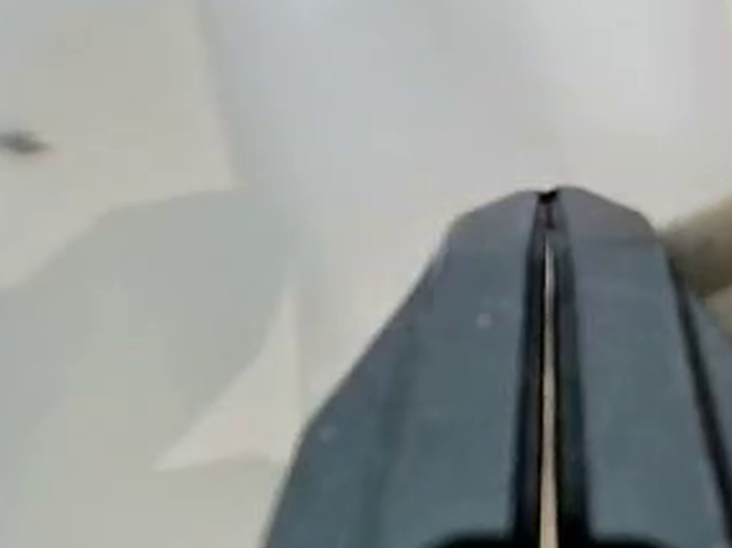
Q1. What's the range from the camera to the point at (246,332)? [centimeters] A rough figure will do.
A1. 15 cm.

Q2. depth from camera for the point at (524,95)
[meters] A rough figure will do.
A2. 0.18 m.

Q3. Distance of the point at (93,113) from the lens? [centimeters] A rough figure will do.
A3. 15 cm.

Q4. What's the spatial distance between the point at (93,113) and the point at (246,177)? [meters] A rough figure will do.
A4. 0.03 m.

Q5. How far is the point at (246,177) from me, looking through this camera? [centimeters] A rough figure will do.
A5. 15 cm.

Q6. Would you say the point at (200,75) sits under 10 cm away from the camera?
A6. No.

